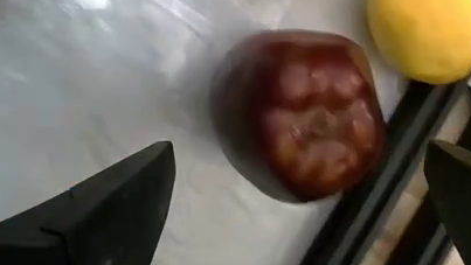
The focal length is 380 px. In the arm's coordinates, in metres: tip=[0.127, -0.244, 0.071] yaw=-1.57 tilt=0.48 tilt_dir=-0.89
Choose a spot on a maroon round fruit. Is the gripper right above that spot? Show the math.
Maroon round fruit: at (302, 127)
Spot straight below the gripper: (294, 155)
Error right in the image: about 0.003 m
Error up in the image: about 0.008 m
Image right, in the arm's axes = (cos(yaw), sin(yaw)) = (cos(-1.57), sin(-1.57)) = (0.001, -1.000)
Image up, in the arm's axes = (-sin(yaw), cos(yaw)) = (1.000, 0.001)
Move = error right * image right + error up * image up = 0.003 * (0.001, -1.000) + 0.008 * (1.000, 0.001) = (0.008, -0.003) m
New position = tip + move = (0.127, -0.244) + (0.008, -0.003) = (0.135, -0.247) m
Length of the move = sqrt(0.008^2 + (-0.003)^2) = 0.009 m
Lined up (within 0.02 m)? 0.009 < 0.02, so yes
